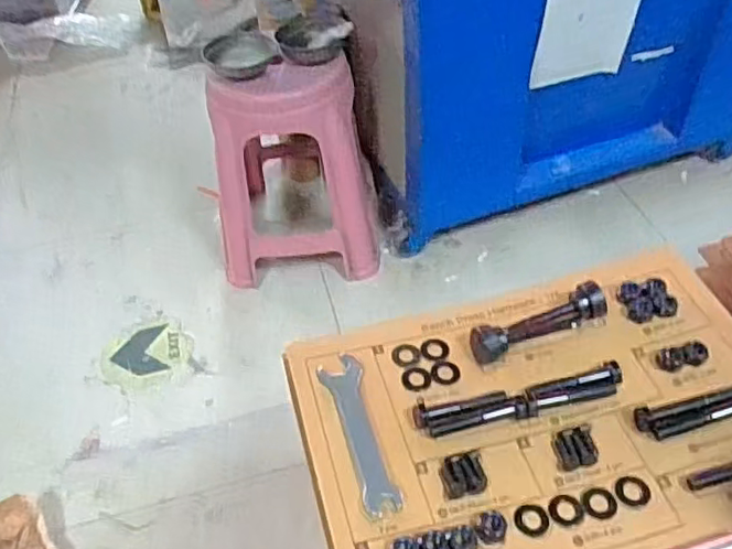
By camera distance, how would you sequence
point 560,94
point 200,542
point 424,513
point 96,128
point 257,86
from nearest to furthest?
point 424,513 → point 200,542 → point 257,86 → point 560,94 → point 96,128

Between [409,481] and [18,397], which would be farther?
[18,397]

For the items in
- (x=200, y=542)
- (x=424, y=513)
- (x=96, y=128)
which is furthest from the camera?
(x=96, y=128)

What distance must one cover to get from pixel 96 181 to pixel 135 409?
85.7cm

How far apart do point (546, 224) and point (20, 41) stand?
2.027 m

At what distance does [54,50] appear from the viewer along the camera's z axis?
2.463 metres

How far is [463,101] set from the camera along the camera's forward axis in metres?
1.402

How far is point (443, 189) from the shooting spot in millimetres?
1535

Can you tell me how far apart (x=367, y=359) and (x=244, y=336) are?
1.113m

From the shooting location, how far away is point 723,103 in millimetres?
1688

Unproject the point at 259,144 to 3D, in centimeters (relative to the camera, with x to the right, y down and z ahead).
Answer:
(-27.7, -33.7, 176.9)

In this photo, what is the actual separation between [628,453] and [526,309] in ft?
0.415

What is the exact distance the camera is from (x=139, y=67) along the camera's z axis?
2369 millimetres

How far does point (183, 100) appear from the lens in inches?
87.11

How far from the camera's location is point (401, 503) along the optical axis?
38.8cm

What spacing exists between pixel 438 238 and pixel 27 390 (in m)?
0.973

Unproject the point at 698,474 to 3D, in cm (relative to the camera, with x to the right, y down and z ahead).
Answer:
(19.3, 11.6, 39.4)

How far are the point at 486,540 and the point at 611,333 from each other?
17.6 centimetres

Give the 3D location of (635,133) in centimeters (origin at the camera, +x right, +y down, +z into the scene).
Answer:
(64.0, -33.4, 161.4)

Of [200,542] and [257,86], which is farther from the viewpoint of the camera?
[257,86]

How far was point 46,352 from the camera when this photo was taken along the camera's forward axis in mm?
1496

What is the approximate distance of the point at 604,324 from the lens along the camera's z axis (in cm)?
47.7

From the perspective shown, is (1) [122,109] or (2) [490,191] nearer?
(2) [490,191]
